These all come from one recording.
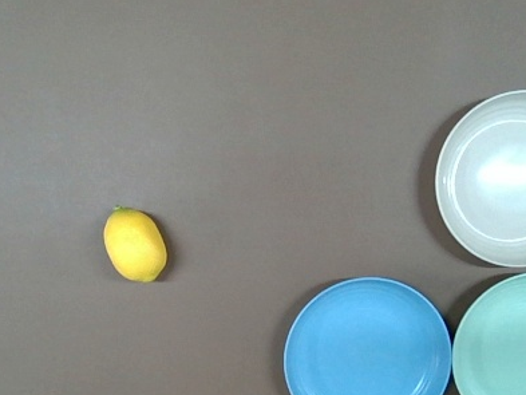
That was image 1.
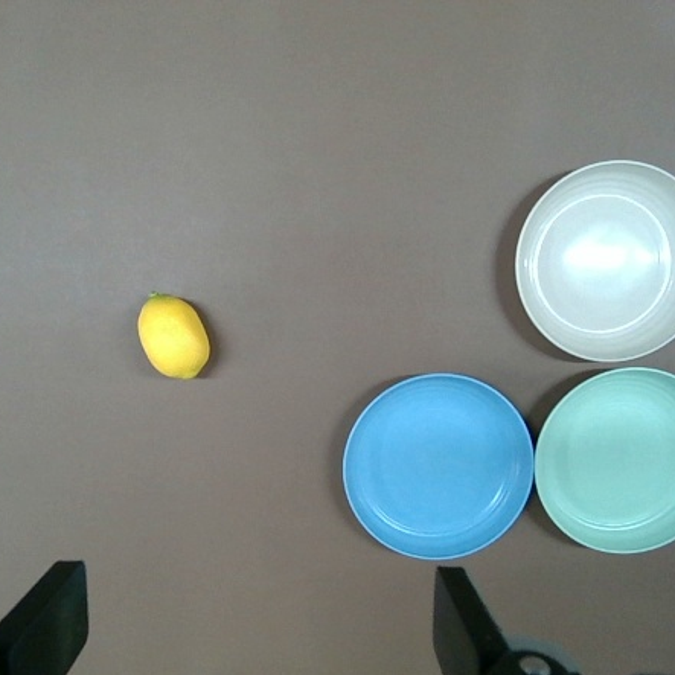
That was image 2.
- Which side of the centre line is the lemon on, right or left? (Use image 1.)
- left
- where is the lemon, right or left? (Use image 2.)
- left
